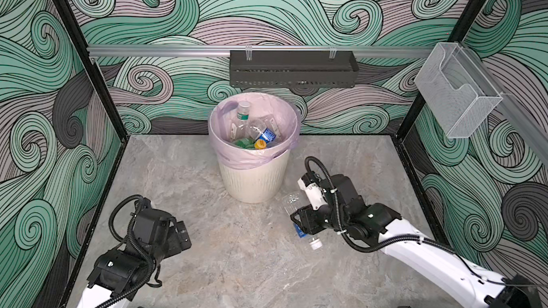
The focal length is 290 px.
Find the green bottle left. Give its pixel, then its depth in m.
(246, 143), 0.921 m
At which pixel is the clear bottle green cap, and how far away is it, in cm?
(241, 131), 97.1 cm
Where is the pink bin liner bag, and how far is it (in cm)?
(224, 111), 94.1 cm
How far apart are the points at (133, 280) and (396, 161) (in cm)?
104.0
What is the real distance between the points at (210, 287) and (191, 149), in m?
0.560
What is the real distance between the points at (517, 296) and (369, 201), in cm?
59.8
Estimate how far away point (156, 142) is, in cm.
122.1
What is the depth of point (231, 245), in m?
0.924
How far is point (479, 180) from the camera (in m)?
0.862
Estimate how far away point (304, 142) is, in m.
1.212
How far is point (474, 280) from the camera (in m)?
0.437
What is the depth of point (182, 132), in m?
1.261
